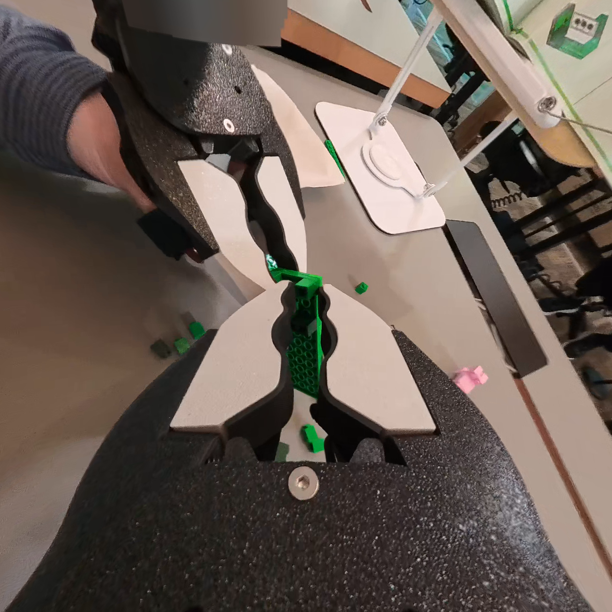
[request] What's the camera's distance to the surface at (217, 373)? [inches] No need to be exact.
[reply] ~3 inches
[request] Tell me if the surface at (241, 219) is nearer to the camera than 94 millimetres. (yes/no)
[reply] no
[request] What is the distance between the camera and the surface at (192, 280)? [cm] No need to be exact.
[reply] ~20 centimetres
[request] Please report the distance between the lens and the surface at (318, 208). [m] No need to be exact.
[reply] ~0.30 metres
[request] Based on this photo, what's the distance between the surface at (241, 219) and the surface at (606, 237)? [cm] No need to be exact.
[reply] ~421 centimetres
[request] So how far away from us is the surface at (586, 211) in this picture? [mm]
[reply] ~2705 millimetres
